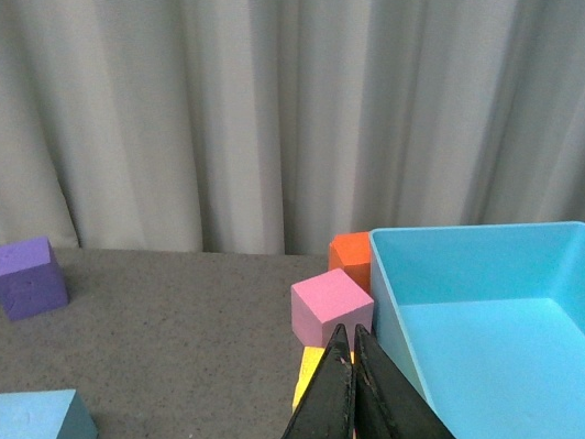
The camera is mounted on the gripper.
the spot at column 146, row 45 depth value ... 46.2 cm.
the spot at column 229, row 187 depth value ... 55.5 cm.
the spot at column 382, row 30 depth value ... 46.9 cm.
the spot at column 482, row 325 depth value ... 46.3 cm.
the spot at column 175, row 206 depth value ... 56.4 cm.
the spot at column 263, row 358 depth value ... 43.0 cm.
